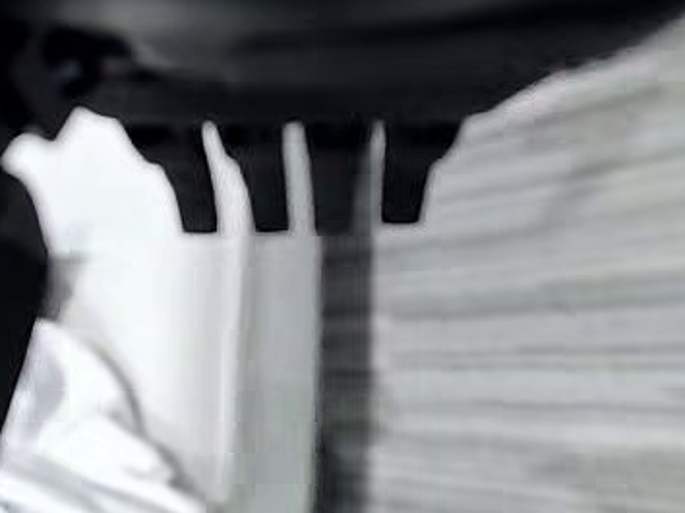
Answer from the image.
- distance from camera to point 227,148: 11.2 centimeters
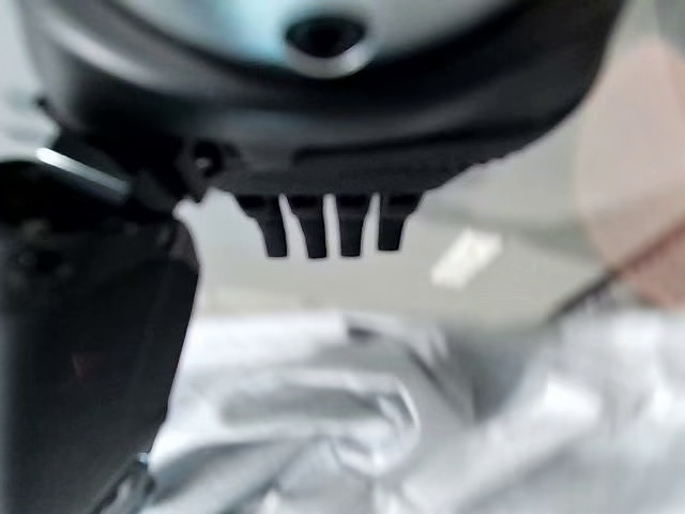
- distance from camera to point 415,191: 8.2 centimeters
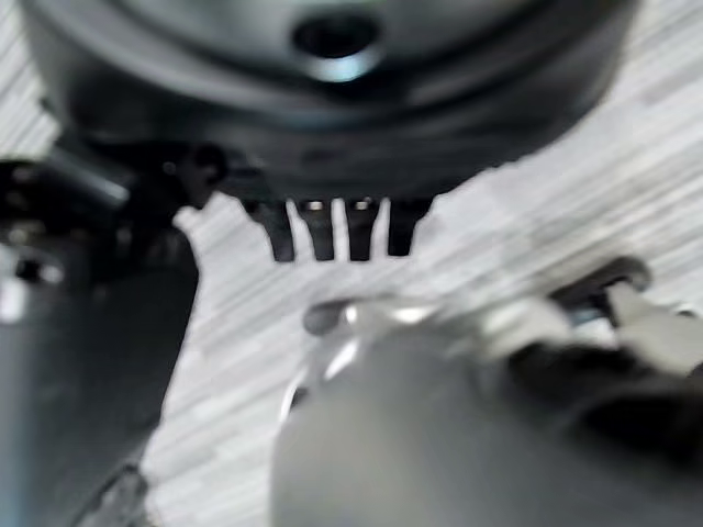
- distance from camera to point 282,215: 12.5 centimeters
